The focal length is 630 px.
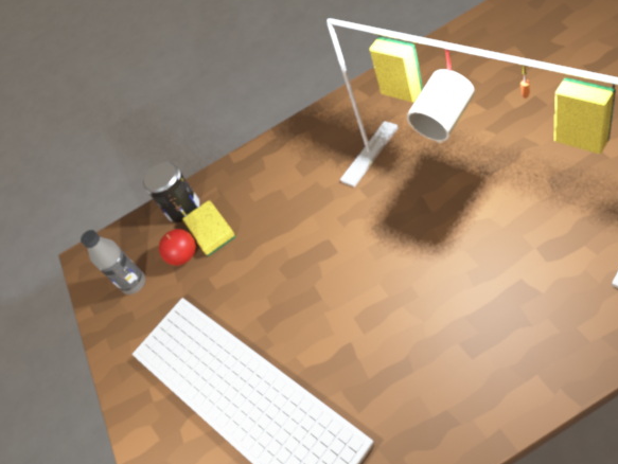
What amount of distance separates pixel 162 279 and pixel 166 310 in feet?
0.240

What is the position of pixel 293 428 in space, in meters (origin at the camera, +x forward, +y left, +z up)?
(0.946, 0.024, -0.291)

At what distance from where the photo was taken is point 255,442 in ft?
3.126

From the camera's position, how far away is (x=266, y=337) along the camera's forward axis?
106.4cm

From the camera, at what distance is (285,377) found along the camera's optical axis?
99.8cm

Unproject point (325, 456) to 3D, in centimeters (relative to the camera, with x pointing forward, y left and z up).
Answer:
(91.1, -2.3, -31.8)

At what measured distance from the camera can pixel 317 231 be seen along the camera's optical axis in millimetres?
1158

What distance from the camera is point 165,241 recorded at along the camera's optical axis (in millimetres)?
1163

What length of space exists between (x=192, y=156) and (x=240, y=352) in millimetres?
1529

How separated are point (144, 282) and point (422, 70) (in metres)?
0.713

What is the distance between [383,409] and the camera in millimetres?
943

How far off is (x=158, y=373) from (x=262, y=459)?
24.7 centimetres

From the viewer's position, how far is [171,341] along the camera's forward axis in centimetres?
109.1

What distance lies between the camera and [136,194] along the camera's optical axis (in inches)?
95.02

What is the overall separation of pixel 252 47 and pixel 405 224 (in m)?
1.856

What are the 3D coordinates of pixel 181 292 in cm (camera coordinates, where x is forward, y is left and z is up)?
(116.5, 23.6, -11.3)

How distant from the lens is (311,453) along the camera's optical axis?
91.8cm

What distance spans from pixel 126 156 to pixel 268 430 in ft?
6.068

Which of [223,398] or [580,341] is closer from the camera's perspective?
[580,341]
